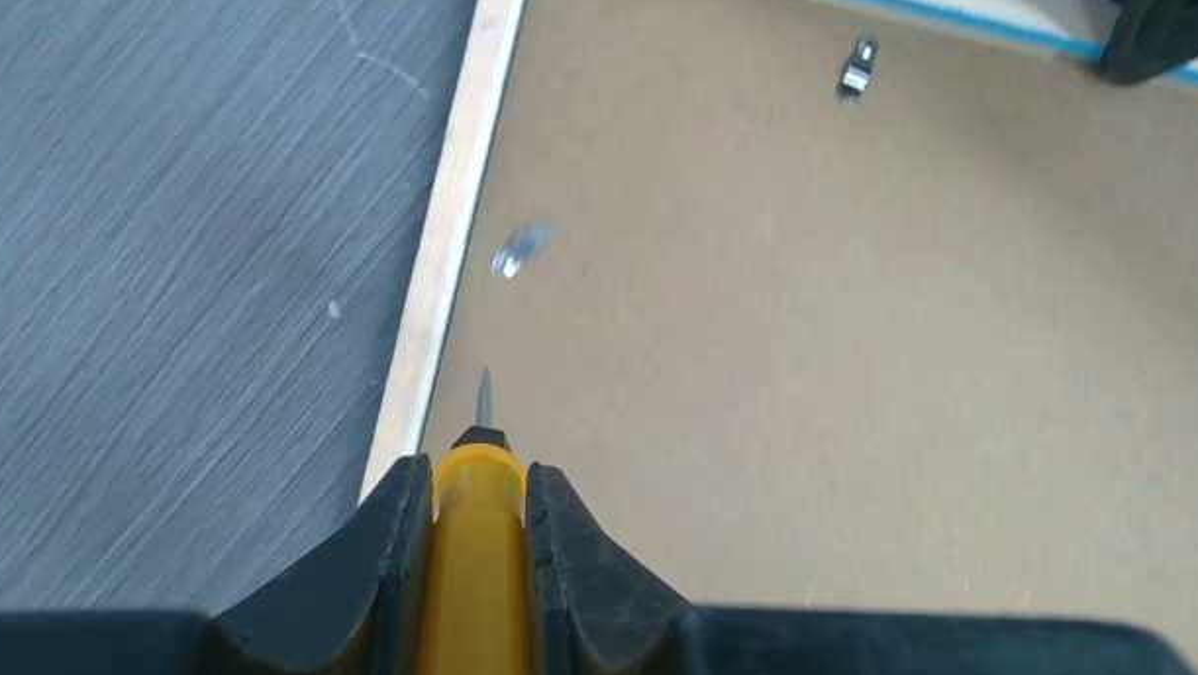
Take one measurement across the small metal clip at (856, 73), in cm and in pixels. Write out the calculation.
Real size: about 2.4 cm
Edge pixels: (845, 103), (871, 38)
Size in pixels = sqrt((871 - 845)^2 + (103 - 38)^2) = 70 px
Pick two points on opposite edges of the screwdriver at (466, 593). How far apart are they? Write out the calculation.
Real size: about 1.0 cm
Edge pixels: (426, 593), (526, 593)
Size in pixels = 526 - 426 = 100 px
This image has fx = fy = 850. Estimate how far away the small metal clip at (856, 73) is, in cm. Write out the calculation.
Depth = focal length * real size / size in pixels = 850 * 2.4 / 70 = 29.1 cm
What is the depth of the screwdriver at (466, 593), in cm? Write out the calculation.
Depth = focal length * real size / size in pixels = 850 * 1.0 / 100 = 8.5 cm
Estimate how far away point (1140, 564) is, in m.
0.295
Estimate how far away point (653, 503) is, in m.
0.289
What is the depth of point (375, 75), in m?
0.290
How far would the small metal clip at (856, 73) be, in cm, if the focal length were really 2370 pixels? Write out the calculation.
Depth = focal length * real size / size in pixels = 2370 * 2.4 / 70 = 81.3 cm
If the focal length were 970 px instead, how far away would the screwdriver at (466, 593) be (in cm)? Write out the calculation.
Depth = focal length * real size / size in pixels = 970 * 1.0 / 100 = 9.7 cm
